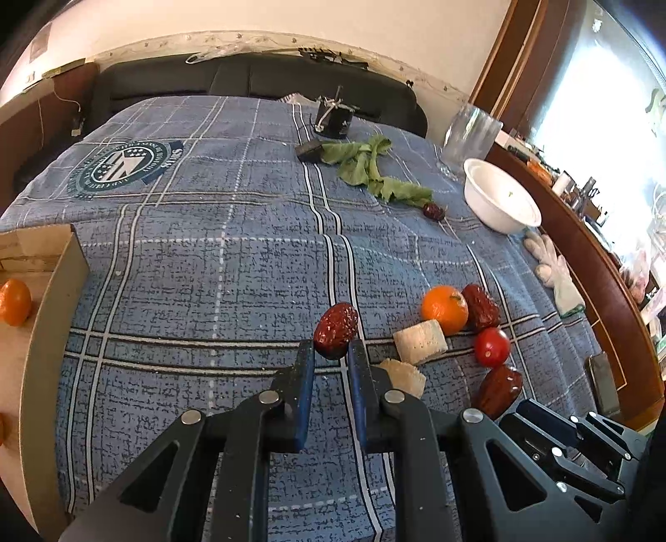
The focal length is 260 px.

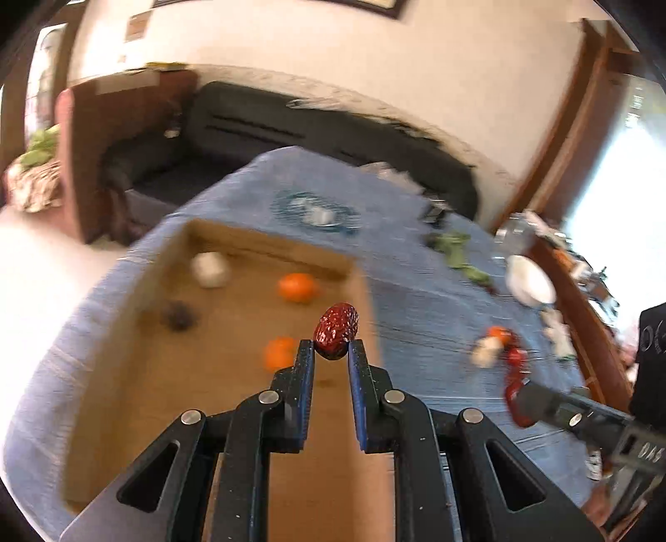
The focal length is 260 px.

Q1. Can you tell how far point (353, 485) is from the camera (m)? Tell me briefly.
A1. Looks like 0.149 meters.

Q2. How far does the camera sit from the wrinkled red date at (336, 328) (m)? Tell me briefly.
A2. Depth: 0.123 meters.

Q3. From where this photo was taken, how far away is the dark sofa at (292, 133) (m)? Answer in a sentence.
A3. It's roughly 1.198 meters from the lens.

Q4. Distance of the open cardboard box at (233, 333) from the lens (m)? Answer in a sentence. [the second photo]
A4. It's about 0.214 meters away.

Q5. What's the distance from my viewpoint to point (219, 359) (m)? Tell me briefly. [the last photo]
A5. Somewhere near 0.191 meters.

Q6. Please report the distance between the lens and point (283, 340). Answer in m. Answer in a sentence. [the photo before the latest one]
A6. I'd say 0.138 meters.

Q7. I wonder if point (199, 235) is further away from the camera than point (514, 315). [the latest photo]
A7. No

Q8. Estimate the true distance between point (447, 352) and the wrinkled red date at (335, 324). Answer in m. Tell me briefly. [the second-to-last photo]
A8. Roughly 0.094 meters in a straight line.

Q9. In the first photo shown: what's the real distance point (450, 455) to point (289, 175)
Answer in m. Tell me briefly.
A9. Roughly 0.265 meters in a straight line.

